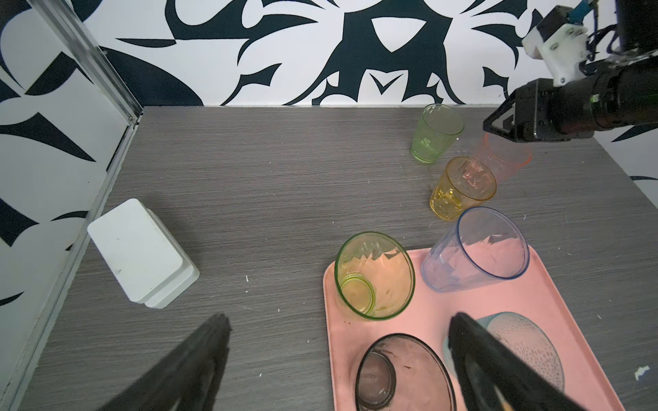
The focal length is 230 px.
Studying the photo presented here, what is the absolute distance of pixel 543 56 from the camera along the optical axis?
29.1 centimetres

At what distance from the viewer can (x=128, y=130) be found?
532 millimetres

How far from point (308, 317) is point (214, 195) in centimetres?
26.2

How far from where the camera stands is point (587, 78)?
0.251 metres

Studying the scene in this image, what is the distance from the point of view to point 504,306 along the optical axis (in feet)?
1.208

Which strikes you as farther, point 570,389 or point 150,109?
point 150,109

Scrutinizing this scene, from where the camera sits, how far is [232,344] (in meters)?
0.312

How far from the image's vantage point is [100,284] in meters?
0.332

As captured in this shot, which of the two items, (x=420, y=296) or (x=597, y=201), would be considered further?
(x=597, y=201)

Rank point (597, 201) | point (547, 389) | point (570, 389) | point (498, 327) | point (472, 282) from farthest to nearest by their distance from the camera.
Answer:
point (597, 201)
point (570, 389)
point (472, 282)
point (498, 327)
point (547, 389)

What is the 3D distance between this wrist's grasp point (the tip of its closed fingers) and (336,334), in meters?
0.268

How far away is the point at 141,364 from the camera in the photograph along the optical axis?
0.293m

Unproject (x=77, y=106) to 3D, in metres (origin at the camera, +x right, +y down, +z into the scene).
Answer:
(-0.484, -0.155, 0.426)

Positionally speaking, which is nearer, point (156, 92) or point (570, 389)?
point (570, 389)

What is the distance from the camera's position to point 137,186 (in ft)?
1.360

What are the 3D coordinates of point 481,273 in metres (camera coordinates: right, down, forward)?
(0.157, 0.079, 0.251)

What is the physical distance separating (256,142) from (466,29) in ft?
1.689

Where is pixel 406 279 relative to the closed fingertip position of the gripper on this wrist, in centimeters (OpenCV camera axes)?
(7.5, 3.3, 15.5)

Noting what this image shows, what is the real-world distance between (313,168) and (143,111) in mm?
404

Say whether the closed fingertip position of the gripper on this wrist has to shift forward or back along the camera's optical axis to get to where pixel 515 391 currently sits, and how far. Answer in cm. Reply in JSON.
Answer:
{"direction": "back", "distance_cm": 3.3}

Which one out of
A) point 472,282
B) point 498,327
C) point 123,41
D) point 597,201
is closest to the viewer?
point 498,327

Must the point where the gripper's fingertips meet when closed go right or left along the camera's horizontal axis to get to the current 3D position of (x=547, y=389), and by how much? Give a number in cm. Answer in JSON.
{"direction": "right", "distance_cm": 5.4}

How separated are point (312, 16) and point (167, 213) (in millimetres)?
436

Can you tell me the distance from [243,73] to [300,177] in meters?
0.271

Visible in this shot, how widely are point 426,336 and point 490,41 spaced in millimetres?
605

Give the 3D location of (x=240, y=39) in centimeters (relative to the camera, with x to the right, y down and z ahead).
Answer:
(-19.7, -29.6, 46.5)

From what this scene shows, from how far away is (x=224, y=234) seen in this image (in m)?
0.385
